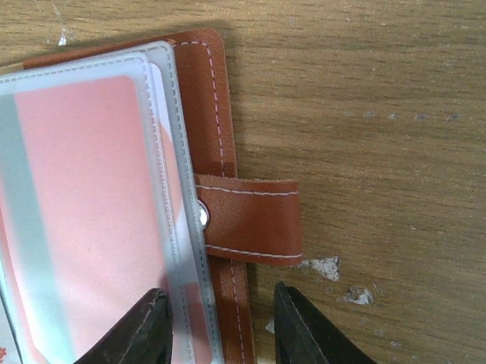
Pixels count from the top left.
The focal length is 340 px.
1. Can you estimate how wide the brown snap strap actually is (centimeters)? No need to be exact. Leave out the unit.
2
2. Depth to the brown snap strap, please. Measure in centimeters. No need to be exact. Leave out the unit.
9
